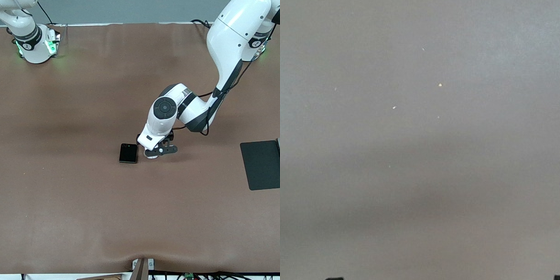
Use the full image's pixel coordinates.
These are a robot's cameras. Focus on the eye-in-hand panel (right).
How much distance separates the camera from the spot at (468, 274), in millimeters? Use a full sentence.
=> The spot at (468, 274) appears at a camera distance of 613 millimeters.
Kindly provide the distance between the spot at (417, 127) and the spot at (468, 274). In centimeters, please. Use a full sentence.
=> A string stretched from the spot at (417, 127) to the spot at (468, 274) would measure 27.5 centimeters.
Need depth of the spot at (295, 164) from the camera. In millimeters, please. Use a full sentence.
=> Relative to the camera, the spot at (295, 164) sits at a depth of 631 millimeters.
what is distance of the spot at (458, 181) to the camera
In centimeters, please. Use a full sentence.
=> Relative to the camera, the spot at (458, 181) sits at a depth of 58.8 centimeters.
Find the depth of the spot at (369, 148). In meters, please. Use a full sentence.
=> The depth of the spot at (369, 148) is 0.604 meters.
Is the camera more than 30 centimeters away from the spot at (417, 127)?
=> yes
